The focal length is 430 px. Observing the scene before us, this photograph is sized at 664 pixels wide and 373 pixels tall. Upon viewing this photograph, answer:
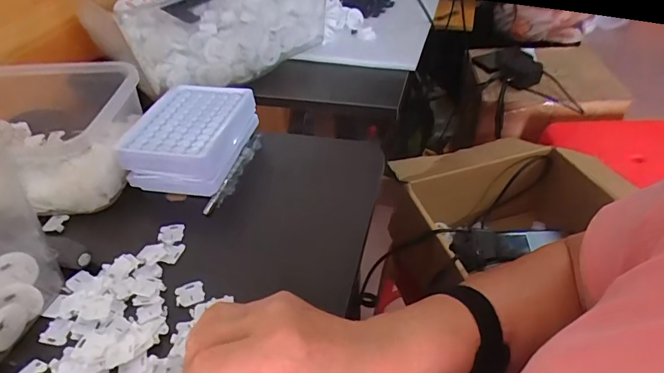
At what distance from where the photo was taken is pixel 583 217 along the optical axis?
2.718 ft

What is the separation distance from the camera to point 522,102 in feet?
3.641

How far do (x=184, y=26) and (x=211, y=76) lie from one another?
0.262 feet

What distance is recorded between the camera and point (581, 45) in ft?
5.168

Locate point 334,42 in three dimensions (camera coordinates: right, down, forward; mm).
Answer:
(4, -218, 654)

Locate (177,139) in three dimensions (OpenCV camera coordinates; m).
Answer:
(-0.152, -0.047, 0.424)

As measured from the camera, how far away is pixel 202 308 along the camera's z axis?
1.097 feet

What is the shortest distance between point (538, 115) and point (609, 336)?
102.0 centimetres

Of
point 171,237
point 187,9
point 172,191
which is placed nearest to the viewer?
point 171,237

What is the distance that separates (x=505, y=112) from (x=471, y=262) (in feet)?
2.052

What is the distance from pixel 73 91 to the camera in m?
0.647

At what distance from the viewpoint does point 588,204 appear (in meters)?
0.820

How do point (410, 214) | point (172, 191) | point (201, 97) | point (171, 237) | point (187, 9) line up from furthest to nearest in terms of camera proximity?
point (410, 214) > point (187, 9) > point (201, 97) > point (172, 191) > point (171, 237)

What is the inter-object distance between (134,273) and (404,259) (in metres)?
0.379

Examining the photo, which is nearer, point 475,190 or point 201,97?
point 201,97

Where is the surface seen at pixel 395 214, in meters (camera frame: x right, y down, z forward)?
(0.102, 0.046, 0.691)

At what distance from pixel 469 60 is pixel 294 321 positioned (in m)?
1.361

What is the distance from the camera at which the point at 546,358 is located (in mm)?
255

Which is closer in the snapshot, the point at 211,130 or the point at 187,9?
the point at 211,130

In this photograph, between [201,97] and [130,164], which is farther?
[201,97]

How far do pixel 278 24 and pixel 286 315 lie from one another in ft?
1.499

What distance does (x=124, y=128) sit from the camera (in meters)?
0.503

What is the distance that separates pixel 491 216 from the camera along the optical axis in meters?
0.805
